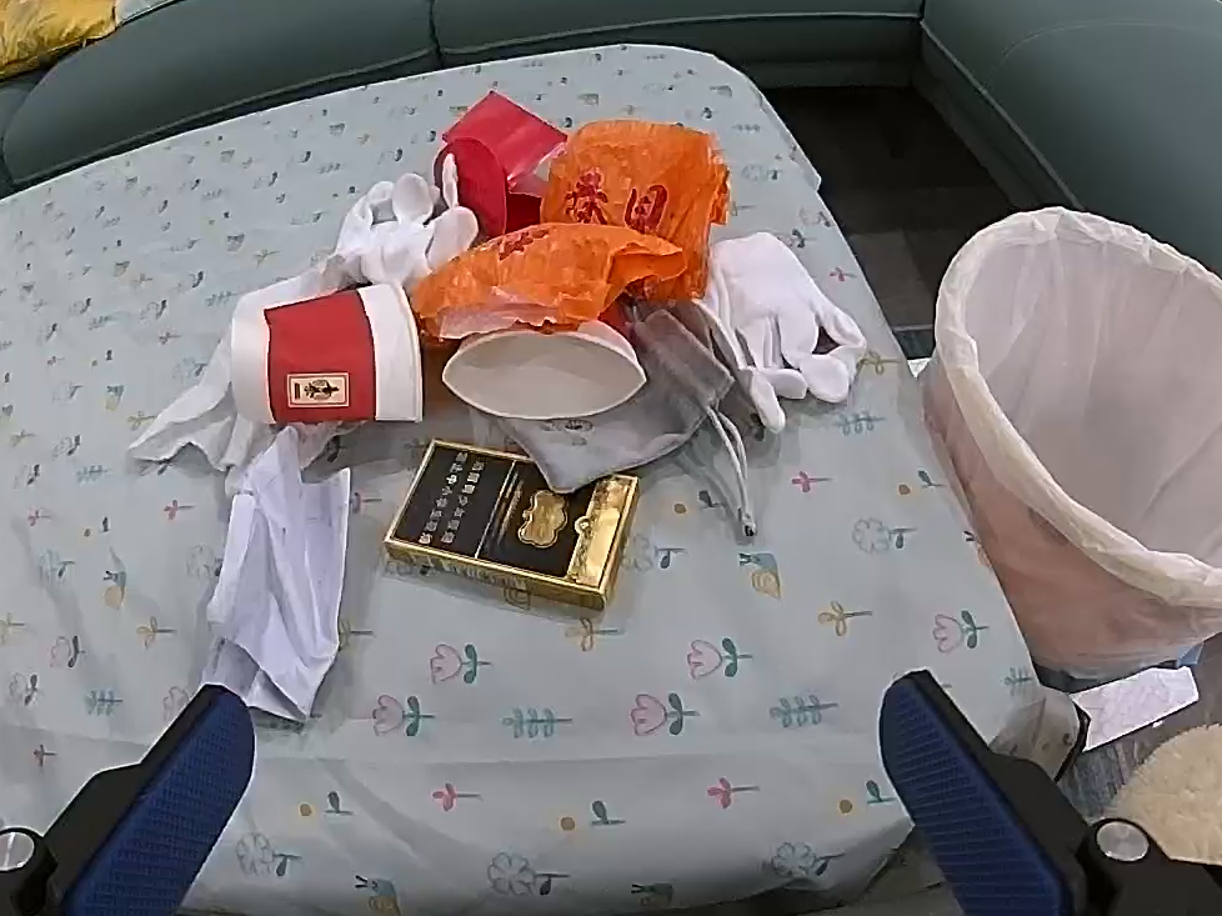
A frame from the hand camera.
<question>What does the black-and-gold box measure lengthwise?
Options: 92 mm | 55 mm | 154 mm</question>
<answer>92 mm</answer>
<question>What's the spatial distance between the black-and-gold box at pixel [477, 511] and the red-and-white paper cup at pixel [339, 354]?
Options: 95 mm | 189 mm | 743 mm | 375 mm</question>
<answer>95 mm</answer>
